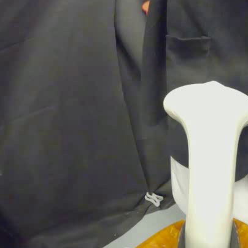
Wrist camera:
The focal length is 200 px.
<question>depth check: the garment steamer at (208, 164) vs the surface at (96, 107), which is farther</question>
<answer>The surface at (96, 107).</answer>
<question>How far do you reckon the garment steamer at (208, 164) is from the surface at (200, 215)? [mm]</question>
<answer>39 millimeters.</answer>
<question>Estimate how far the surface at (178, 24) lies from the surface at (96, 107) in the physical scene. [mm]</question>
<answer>734 millimeters.</answer>
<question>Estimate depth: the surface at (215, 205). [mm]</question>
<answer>101 millimeters.</answer>
